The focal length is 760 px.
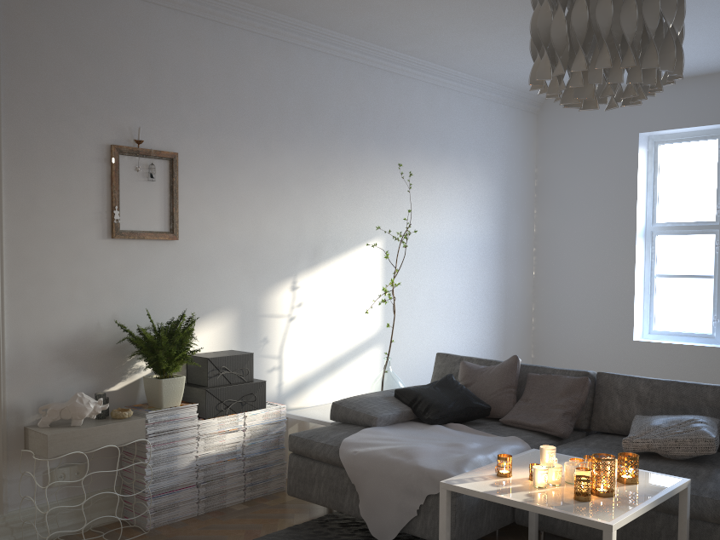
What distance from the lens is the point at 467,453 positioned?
355 cm

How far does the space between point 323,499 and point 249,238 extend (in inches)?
62.1

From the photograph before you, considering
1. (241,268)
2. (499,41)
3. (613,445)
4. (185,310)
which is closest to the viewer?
(613,445)

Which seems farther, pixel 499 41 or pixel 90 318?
pixel 499 41

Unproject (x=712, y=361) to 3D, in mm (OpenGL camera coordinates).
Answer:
(2740, -714, -5942)

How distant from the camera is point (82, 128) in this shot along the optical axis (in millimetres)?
3663

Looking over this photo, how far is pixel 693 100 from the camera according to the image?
605 centimetres

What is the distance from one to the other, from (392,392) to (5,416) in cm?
210

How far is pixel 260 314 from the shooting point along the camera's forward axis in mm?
4522

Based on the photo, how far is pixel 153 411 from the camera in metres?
3.66

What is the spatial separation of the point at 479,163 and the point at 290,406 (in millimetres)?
2712

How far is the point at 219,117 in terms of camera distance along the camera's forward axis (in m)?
4.28

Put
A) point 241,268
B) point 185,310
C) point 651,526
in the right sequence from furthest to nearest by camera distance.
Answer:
point 241,268
point 185,310
point 651,526

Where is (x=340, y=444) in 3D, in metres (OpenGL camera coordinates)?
(-0.10, -0.88, -3.77)

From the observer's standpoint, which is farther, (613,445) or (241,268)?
(241,268)

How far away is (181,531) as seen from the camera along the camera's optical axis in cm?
366

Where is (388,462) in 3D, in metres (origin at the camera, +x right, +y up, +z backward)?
(0.13, -0.89, -3.48)

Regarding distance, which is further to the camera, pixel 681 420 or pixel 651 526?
pixel 681 420

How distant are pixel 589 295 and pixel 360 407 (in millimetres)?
3225

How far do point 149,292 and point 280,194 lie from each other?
3.59 feet

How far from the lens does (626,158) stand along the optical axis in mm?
6397

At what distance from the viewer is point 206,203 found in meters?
4.22

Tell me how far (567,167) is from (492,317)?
1.50 meters
